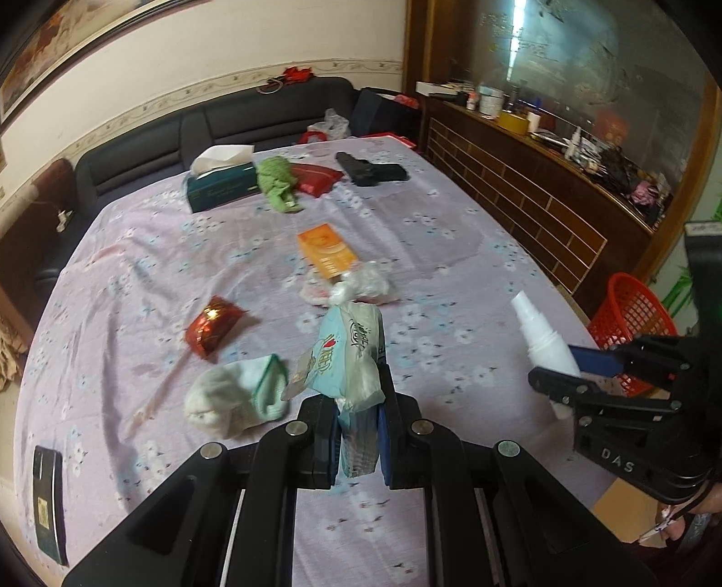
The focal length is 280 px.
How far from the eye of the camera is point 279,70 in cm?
118.4

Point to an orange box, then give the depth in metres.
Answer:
(327,248), 0.341 metres

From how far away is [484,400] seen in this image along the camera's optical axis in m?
0.238

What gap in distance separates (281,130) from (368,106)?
18.06 inches

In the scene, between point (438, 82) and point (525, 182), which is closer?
point (525, 182)

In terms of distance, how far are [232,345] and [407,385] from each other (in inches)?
7.25

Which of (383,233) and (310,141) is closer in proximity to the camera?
(383,233)

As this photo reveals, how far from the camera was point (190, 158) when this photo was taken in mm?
1142

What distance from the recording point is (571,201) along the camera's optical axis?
0.567 m

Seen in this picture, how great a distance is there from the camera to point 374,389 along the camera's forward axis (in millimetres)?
92

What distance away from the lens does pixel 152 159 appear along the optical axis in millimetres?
1065

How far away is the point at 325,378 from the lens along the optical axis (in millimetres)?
102

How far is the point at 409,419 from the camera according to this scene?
83mm

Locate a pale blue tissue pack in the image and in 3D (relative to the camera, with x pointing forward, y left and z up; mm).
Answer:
(348, 358), at (101, 5, -24)

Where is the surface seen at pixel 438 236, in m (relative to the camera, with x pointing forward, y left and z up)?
(0.406, -0.117, 0.087)

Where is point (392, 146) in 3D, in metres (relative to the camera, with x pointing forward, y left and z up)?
(0.659, -0.083, 0.387)

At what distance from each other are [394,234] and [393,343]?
7.09 inches

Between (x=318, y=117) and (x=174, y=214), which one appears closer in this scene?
(x=174, y=214)

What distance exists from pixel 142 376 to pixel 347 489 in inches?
9.74
